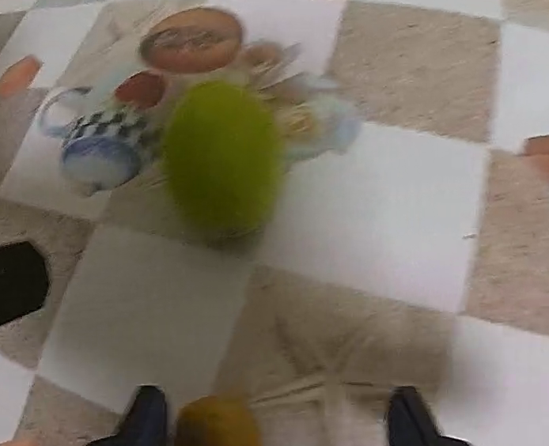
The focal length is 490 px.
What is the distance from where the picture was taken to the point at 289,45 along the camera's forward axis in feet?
0.635

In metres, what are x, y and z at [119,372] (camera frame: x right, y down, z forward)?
(-0.051, 0.048, 0.149)

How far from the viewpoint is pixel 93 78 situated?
21.4cm

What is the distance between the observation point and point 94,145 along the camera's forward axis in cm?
19.5

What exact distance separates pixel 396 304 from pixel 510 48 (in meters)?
0.114

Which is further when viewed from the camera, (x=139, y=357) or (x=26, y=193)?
(x=26, y=193)

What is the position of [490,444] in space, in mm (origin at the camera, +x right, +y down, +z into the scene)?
(62, 61, 118)

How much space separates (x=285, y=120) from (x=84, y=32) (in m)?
0.136

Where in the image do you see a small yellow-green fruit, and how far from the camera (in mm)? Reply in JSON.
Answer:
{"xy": [215, 443], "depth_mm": 127}

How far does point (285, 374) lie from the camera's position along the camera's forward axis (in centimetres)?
13.9

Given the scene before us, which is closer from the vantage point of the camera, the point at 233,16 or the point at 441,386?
the point at 441,386

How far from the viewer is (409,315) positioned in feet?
0.457

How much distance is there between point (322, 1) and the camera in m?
0.200

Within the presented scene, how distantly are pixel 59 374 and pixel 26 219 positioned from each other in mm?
71

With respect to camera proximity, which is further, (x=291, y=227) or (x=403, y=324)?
(x=291, y=227)

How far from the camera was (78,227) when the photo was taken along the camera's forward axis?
179 mm

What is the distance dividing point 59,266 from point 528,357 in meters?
0.166

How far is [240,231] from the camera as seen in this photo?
15.0 cm
